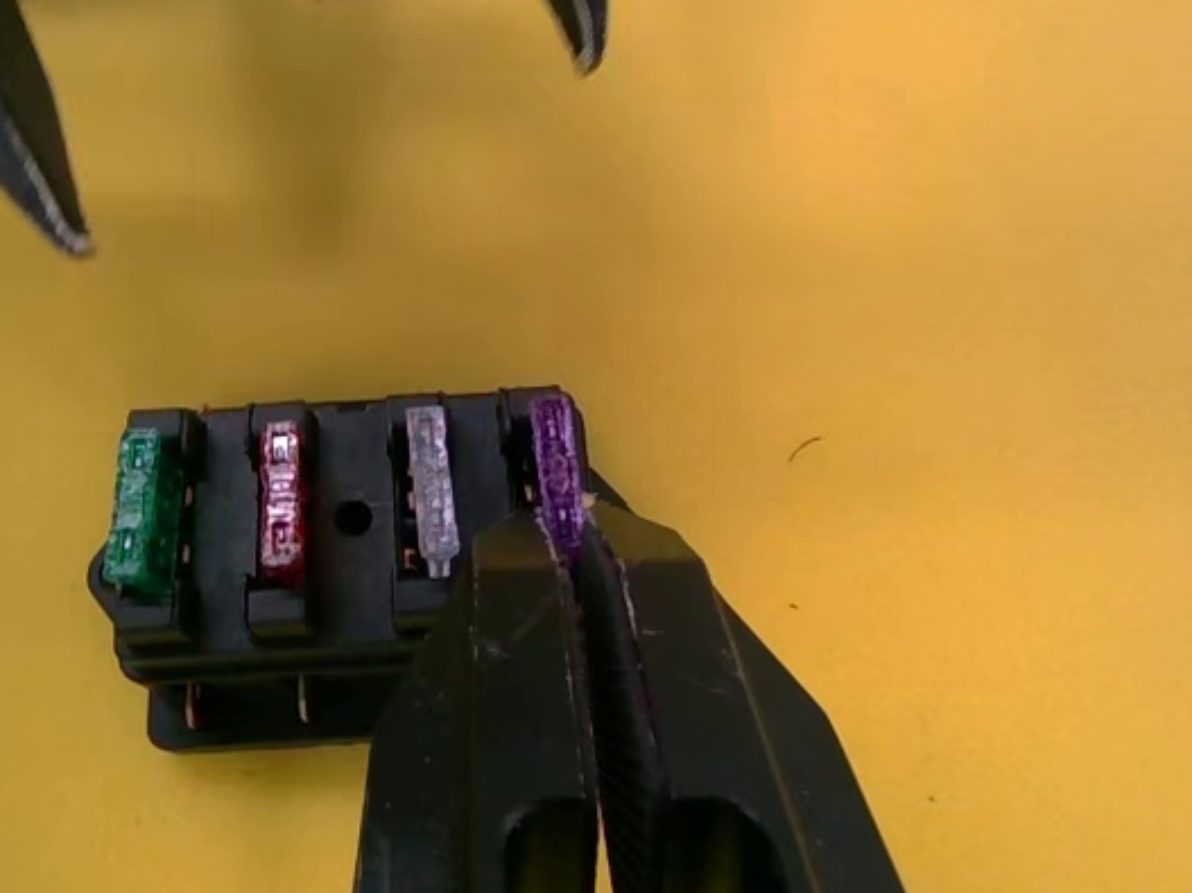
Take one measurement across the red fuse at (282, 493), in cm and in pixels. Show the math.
Real size ≈ 2.3 cm
Endpoints: (282, 421), (282, 584)
Apparent size = 584 - 421 = 163 px
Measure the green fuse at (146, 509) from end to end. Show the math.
Real size ≈ 2.2 cm
Endpoints: (135, 591), (157, 432)
Apparent size = sqrt((157 - 135)^2 + (591 - 432)^2) = 161 px
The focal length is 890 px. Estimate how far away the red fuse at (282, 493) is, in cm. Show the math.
Distance from the camera = focal length * real size / apparent size = 890 * 2.3 / 163 = 12.6 cm
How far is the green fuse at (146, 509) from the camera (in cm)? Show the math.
Distance from the camera = focal length * real size / apparent size = 890 * 2.2 / 161 = 12.2 cm
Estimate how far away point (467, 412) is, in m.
0.127
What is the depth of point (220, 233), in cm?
15.5
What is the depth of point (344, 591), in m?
0.119
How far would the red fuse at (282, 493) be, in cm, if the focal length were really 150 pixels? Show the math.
Distance from the camera = focal length * real size / apparent size = 150 * 2.3 / 163 = 2.1 cm
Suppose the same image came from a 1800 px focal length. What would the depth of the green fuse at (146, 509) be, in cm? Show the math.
Distance from the camera = focal length * real size / apparent size = 1800 * 2.2 / 161 = 24.6 cm
